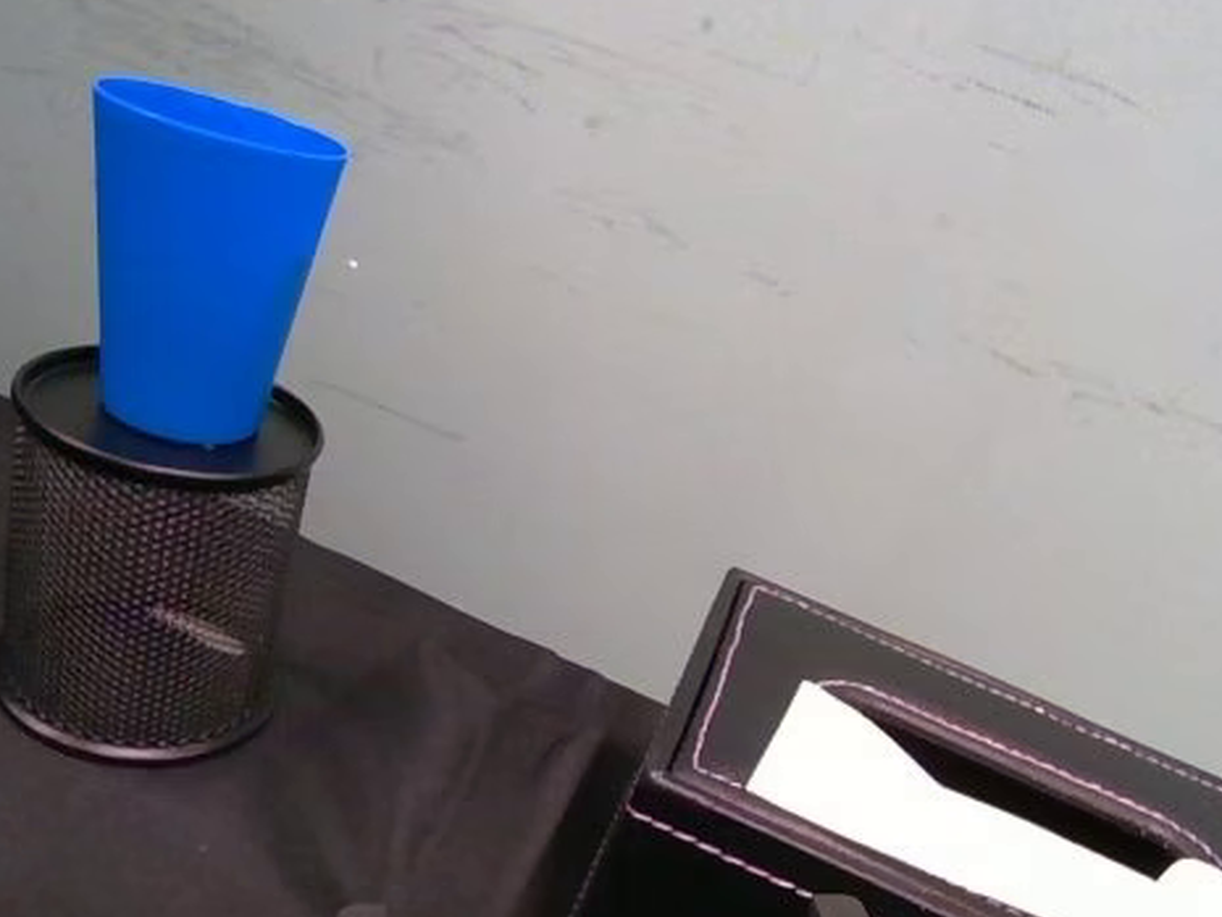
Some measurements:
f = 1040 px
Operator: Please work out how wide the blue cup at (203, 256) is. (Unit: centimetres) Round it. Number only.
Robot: 5
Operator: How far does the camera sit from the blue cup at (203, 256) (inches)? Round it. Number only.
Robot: 10
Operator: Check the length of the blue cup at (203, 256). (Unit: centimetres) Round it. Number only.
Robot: 9
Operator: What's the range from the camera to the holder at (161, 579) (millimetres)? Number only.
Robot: 271
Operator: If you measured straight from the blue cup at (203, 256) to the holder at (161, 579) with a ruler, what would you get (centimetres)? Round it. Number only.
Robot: 8
